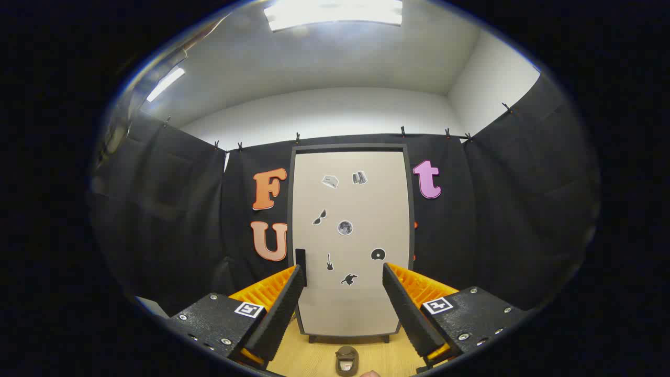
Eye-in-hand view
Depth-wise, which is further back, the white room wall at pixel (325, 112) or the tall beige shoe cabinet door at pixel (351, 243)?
white room wall

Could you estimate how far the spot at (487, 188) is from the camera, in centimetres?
78

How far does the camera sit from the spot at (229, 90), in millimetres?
1411

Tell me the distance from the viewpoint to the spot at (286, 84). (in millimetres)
1500

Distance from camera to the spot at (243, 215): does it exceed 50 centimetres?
Yep

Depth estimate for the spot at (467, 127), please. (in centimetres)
124

